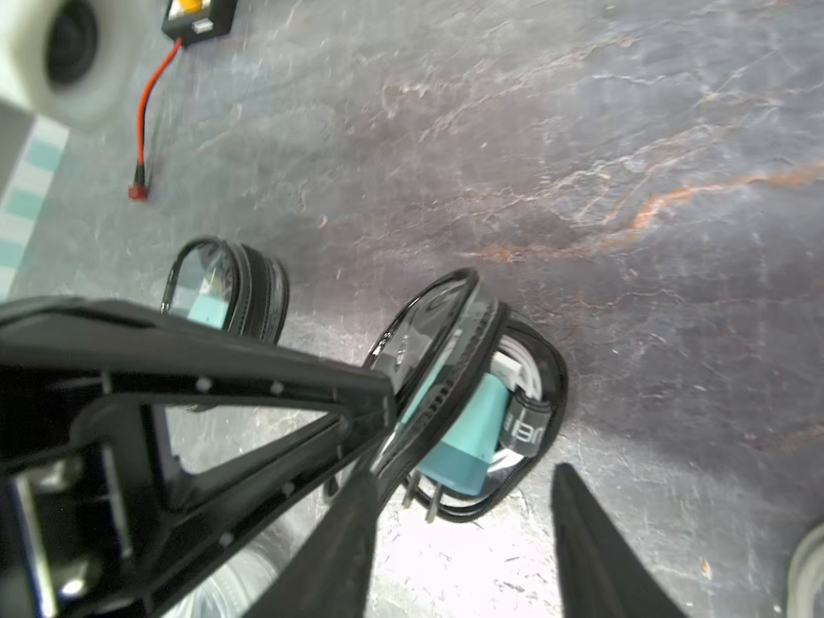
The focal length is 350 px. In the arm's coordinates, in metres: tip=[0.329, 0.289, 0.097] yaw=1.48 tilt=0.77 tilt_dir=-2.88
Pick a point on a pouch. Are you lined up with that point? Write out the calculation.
Pouch: at (541, 385)
Going straight down, the gripper lands at: (509, 457)
Gap right in the image ≈ 0.015 m
Gap up in the image ≈ 0.030 m
Image right, in the arm's axes = (cos(yaw), sin(yaw)) = (cos(1.48), sin(1.48)) = (0.091, 0.996)
Image up, in the arm's axes = (-sin(yaw), cos(yaw)) = (-0.996, 0.091)
Move = gap right × image right + gap up × image up = 0.015 × (0.091, 0.996) + 0.030 × (-0.996, 0.091) = (-0.029, 0.018) m
Target = tip + move = (0.329, 0.289) + (-0.029, 0.018) = (0.300, 0.307) m
Distance to move = √((-0.029)² + 0.018²) = 0.034 m
Lined up (within 0.02 m)? 0.034 ≥ 0.02, so no
